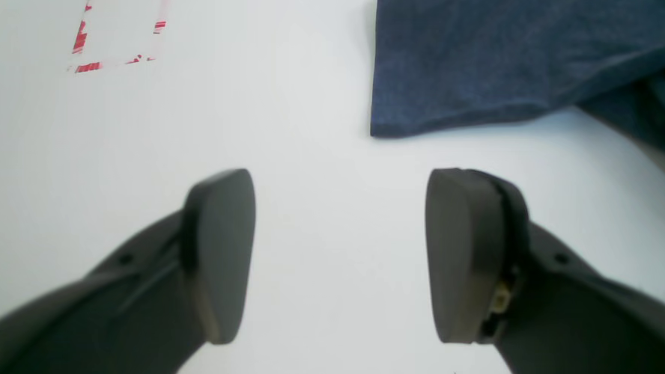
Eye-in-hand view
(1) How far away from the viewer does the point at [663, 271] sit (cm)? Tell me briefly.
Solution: The range from the camera to the point at [663, 271] is 17.7cm.
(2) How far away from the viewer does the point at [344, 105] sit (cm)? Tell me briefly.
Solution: The range from the camera to the point at [344, 105] is 27.1cm.
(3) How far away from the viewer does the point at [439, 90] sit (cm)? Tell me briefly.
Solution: The range from the camera to the point at [439, 90] is 24.9cm.
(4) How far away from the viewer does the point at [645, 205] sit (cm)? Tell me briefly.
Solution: The range from the camera to the point at [645, 205] is 19.3cm.
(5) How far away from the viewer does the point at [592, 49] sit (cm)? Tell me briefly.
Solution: The range from the camera to the point at [592, 49] is 22.8cm.
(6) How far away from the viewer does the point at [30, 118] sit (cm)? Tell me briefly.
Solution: The range from the camera to the point at [30, 118] is 34.7cm.
